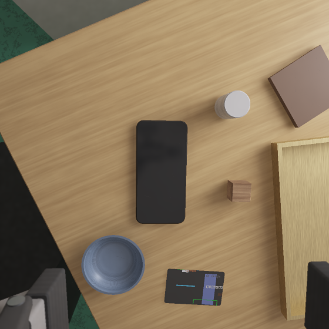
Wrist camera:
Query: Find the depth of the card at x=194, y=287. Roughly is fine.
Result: 43 cm from the camera.
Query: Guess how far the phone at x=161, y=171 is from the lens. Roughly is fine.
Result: 39 cm.
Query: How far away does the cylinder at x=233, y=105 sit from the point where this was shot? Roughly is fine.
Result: 35 cm, roughly.
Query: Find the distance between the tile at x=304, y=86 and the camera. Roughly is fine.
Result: Its depth is about 39 cm.
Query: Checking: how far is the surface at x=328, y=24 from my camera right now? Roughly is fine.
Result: Approximately 39 cm.
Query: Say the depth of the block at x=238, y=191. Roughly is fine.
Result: About 39 cm from the camera.
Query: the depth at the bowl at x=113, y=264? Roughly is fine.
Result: I'd estimate 41 cm.
